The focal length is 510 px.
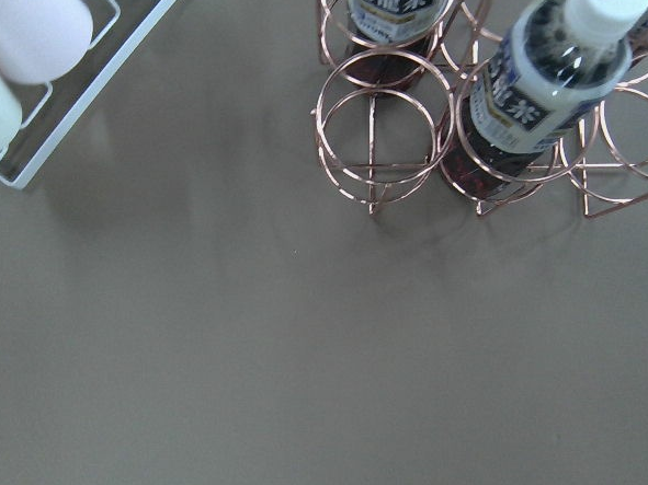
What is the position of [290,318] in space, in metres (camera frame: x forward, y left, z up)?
(0.421, 0.028, -0.063)

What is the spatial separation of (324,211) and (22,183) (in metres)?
0.261

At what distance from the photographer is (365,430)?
408mm

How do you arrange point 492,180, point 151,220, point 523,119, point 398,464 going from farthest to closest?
point 151,220 → point 398,464 → point 492,180 → point 523,119

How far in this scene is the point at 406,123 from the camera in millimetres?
440

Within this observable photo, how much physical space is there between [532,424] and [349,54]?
33.5cm

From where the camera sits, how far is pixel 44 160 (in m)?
0.444

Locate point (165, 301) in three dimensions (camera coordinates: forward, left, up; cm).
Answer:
(42.6, 13.3, -4.9)

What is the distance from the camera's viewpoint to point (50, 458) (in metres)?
0.411

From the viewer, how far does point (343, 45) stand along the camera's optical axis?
0.451 m

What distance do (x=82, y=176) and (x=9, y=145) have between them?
69mm

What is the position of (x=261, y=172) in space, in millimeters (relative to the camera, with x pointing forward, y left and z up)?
(438, 53, 60)

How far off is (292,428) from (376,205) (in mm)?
196

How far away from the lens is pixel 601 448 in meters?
0.401

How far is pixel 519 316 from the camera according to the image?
41.6 cm

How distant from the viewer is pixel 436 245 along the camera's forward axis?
42.6 cm

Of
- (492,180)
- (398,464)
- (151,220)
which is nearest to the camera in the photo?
(492,180)

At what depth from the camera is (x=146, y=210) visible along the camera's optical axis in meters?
0.436

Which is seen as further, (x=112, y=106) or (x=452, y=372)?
(x=112, y=106)

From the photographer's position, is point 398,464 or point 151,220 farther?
point 151,220

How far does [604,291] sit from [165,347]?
0.365 metres

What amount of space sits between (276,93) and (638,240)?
1.080ft

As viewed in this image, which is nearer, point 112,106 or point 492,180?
point 492,180
